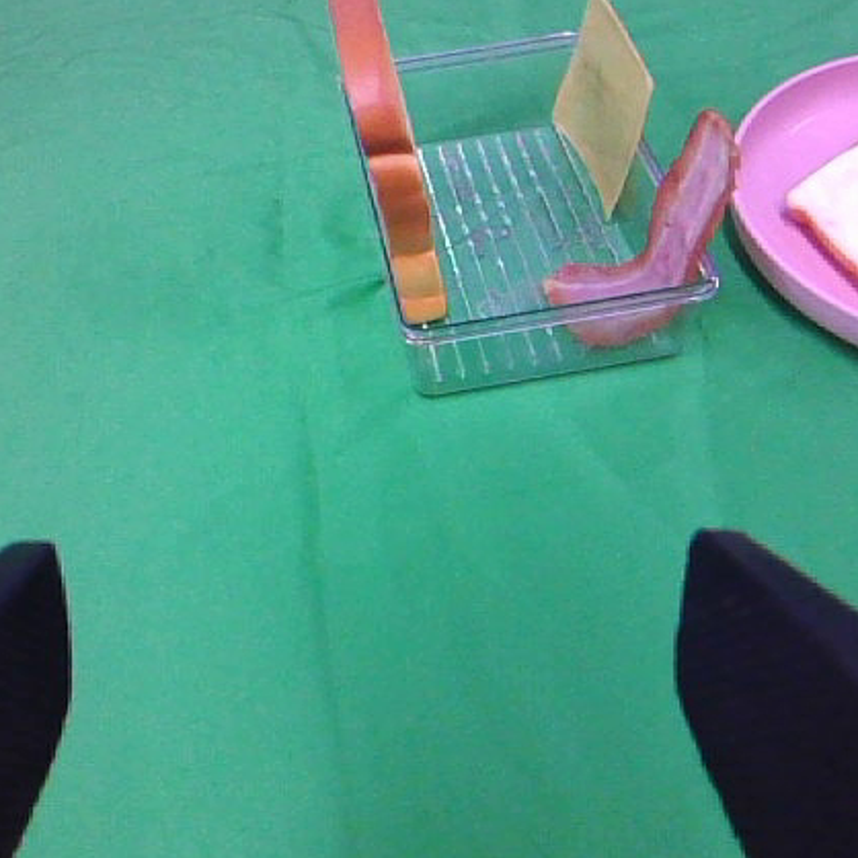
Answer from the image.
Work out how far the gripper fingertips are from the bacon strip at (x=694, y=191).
34.7 cm

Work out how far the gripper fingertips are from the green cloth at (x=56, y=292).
42.0 cm

